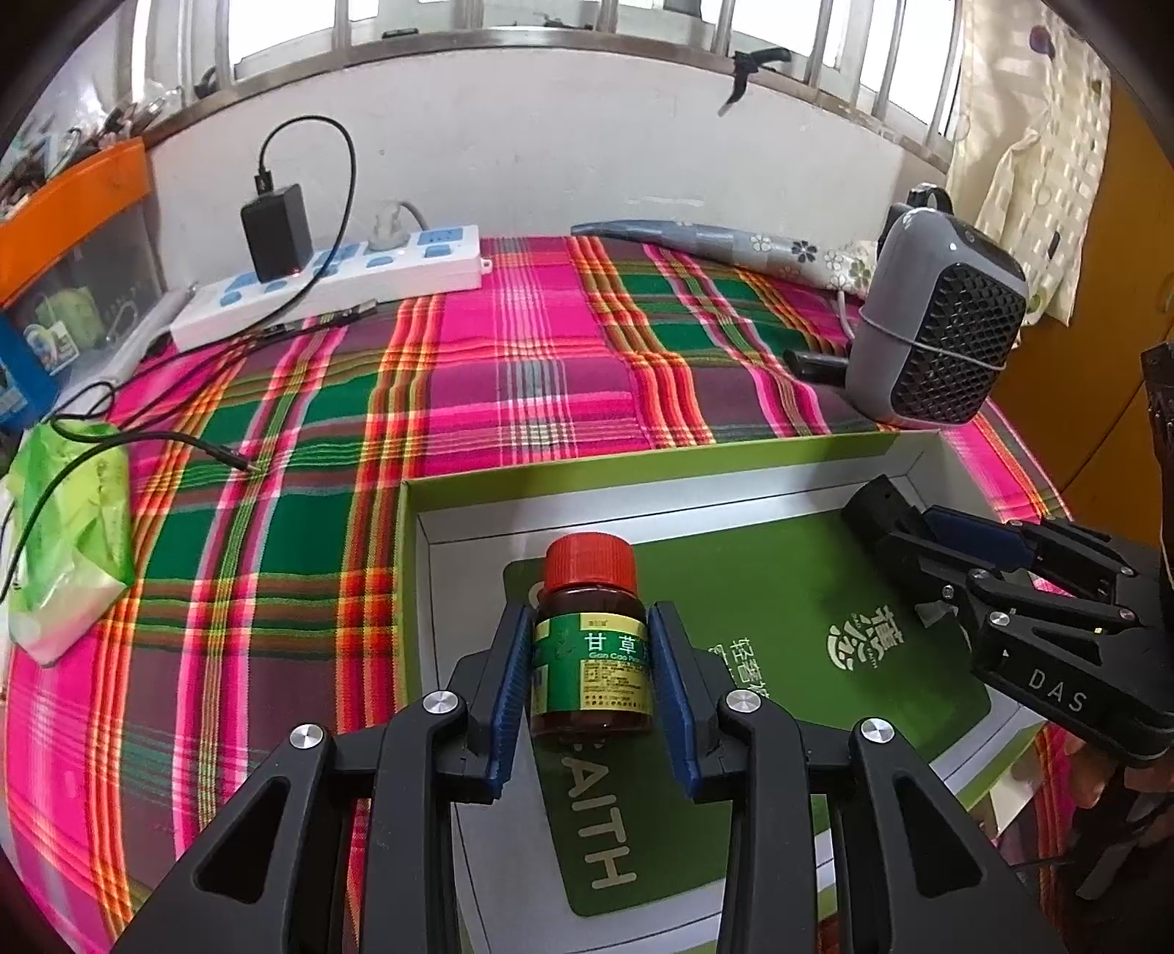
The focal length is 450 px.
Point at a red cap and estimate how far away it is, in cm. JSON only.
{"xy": [577, 558], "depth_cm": 12.1}
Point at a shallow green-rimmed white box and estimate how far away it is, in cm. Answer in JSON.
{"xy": [593, 853], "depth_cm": 9.7}
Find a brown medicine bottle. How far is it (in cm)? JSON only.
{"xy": [588, 677], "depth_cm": 9.8}
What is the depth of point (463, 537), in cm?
15.3
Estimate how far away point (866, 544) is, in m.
0.166
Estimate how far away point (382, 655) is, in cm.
12.9
